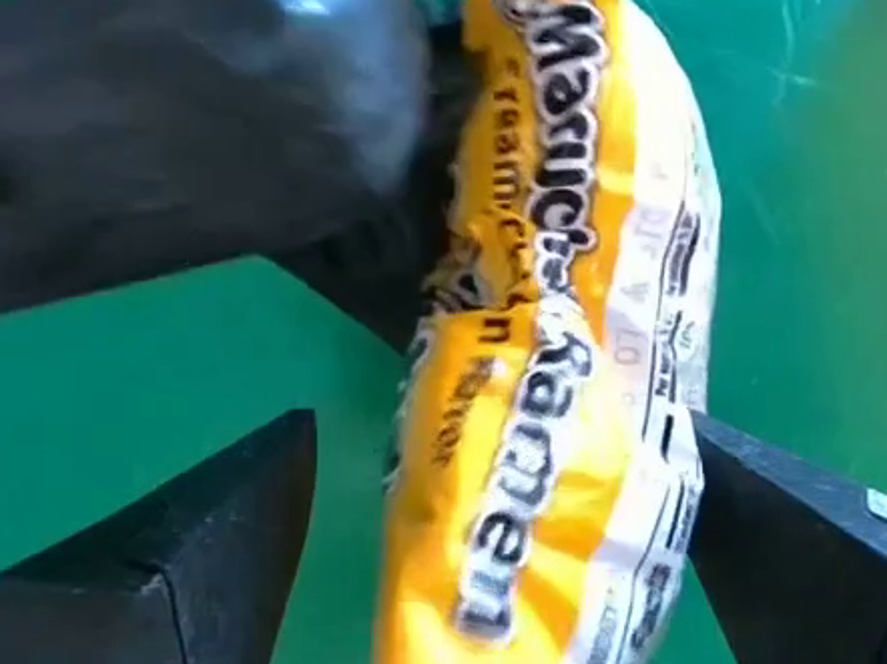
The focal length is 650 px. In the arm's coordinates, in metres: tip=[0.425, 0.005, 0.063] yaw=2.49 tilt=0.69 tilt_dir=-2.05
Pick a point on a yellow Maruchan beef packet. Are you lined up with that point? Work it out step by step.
Yellow Maruchan beef packet: pixel (599, 177)
Going straight down, the gripper lands at: (505, 448)
Error right in the image ≈ 0.013 m
Error up in the image ≈ 0.025 m
Image right, in the arm's axes = (cos(yaw), sin(yaw)) = (cos(2.49), sin(2.49)) = (-0.795, 0.606)
Image up, in the arm's axes = (-sin(yaw), cos(yaw)) = (-0.606, -0.795)
Move = error right * image right + error up * image up = 0.013 * (-0.795, 0.606) + 0.025 * (-0.606, -0.795) = (-0.025, -0.012) m
New position = tip + move = (0.425, 0.005) + (-0.025, -0.012) = (0.400, -0.007) m
Length of the move = sqrt((-0.025)^2 + (-0.012)^2) = 0.028 m
Lined up (within 0.02 m)? 0.028 >= 0.02, so no
